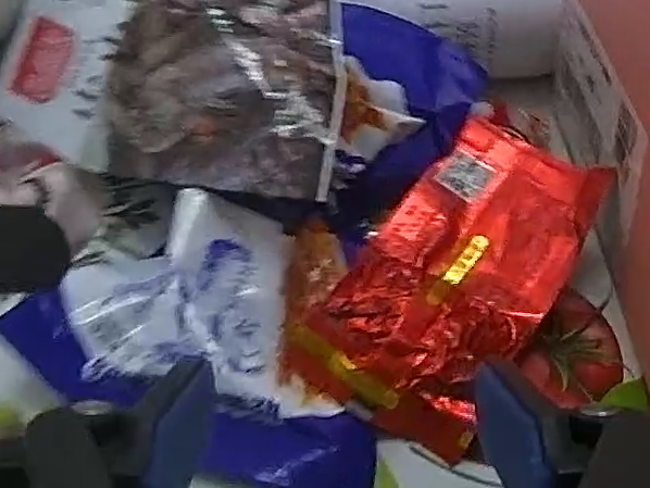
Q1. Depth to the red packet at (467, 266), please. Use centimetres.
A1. Its depth is about 22.4 cm.

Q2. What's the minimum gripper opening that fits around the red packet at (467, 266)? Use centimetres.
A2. roughly 5.3 cm

